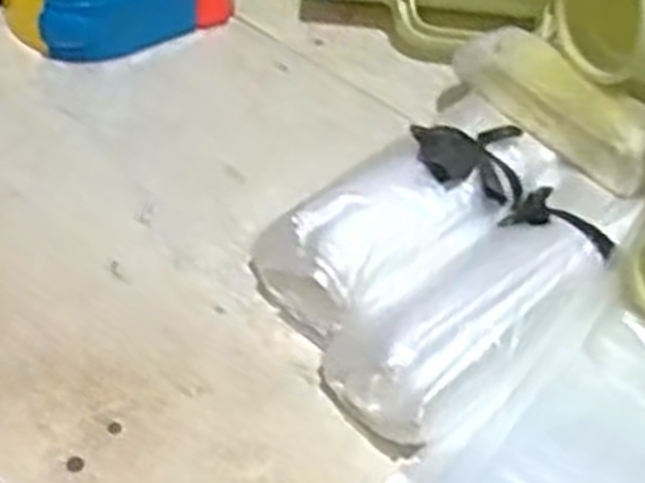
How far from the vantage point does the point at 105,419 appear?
0.568m

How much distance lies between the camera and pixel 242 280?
2.121 ft

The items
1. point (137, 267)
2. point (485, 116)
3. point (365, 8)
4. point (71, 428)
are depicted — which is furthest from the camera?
point (365, 8)

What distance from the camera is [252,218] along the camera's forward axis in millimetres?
683

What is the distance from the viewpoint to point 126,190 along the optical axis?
674mm

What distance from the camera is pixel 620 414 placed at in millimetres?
596

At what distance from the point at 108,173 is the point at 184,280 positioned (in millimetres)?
100

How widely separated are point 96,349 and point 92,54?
0.264 meters

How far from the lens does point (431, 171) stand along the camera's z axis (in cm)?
65.8

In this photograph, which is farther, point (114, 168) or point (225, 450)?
point (114, 168)

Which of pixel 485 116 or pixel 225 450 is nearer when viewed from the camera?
pixel 225 450

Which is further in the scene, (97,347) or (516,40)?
(516,40)

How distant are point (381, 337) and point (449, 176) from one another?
5.29 inches

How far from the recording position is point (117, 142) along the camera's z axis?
0.699 meters

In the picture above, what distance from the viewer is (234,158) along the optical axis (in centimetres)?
71.7

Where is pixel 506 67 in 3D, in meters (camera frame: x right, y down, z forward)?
(0.120, -0.117, 0.722)

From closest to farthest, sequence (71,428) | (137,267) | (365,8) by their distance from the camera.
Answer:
(71,428)
(137,267)
(365,8)

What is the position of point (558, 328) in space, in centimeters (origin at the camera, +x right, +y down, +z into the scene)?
(13.3, 5.1, 61.1)

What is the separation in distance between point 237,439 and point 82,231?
0.177m

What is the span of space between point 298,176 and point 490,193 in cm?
13.1

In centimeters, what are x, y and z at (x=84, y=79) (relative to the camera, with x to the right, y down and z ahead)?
(-17.7, -12.1, 74.1)

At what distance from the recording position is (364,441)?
0.593 metres

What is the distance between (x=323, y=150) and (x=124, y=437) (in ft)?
0.893
